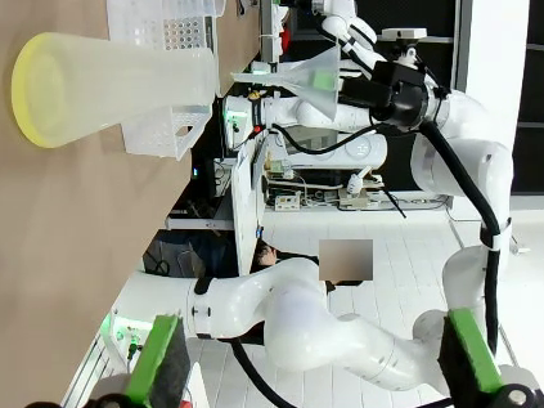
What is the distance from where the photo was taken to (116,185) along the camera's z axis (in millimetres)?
565

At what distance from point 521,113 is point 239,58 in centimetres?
351.2

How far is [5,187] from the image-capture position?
34.0cm

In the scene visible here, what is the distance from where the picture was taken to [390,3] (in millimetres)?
3969

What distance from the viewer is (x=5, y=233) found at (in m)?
0.340

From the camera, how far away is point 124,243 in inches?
23.28

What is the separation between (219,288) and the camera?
833 millimetres

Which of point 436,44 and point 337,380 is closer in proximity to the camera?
point 337,380

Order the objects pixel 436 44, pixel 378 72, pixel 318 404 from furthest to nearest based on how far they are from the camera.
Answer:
pixel 436 44 > pixel 318 404 > pixel 378 72

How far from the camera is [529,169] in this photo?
4604 mm

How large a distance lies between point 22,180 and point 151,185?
0.330 meters

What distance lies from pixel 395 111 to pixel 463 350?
1.867ft

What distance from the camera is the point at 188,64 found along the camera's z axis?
0.344 meters

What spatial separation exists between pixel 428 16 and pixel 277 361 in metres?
4.091

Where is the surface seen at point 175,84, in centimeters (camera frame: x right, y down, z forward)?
(-7.6, -9.2, 35.1)

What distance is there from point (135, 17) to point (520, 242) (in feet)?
15.532

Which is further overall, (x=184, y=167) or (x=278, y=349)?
(x=184, y=167)

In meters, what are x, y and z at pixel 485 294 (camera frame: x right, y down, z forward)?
(0.350, 0.151, 0.706)

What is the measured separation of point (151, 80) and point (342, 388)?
3.094 metres

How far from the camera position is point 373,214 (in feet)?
16.556

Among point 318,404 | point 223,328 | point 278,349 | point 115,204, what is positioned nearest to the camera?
point 115,204

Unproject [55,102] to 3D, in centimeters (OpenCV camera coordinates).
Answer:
(-21.2, -9.7, 41.4)

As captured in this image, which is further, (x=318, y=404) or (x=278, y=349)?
(x=318, y=404)
